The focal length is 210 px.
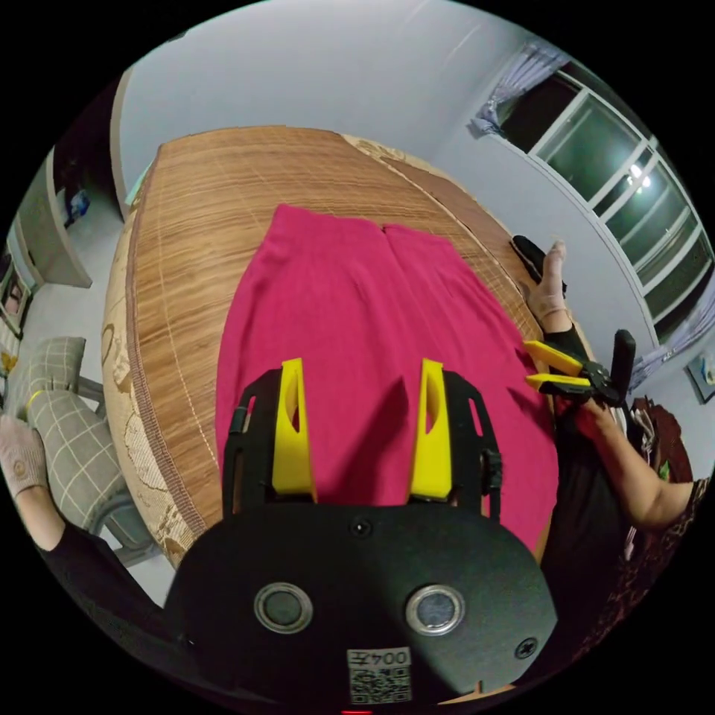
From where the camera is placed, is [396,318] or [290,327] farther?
[396,318]

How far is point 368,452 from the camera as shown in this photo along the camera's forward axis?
0.887 feet

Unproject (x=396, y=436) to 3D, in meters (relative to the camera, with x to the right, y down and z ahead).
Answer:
(0.052, 0.106, 0.296)

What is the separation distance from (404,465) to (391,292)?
1.039 feet

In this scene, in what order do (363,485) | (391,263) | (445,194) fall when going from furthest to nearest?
(445,194)
(391,263)
(363,485)

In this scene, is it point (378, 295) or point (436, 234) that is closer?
point (378, 295)

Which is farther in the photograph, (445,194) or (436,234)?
(445,194)

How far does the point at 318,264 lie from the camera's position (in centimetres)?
36.2

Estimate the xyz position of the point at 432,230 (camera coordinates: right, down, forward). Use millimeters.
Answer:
(256, -480, 642)

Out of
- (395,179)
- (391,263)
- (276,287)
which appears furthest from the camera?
(395,179)

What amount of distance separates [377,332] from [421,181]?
130.0 cm

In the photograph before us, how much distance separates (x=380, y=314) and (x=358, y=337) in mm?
65

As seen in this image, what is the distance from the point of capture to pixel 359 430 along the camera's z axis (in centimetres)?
27.8

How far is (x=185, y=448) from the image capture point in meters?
0.18

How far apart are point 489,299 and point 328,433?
592 mm

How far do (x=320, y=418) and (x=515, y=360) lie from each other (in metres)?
0.55

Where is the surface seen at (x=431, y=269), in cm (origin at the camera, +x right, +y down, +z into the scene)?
(18.2, -24.4, 49.5)

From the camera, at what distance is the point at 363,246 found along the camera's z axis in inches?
16.65

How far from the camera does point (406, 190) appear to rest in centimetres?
77.2

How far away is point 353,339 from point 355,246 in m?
0.23

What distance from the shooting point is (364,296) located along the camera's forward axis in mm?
371

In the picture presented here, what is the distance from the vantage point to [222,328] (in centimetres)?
25.8

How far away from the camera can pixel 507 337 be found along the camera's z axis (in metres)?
0.52
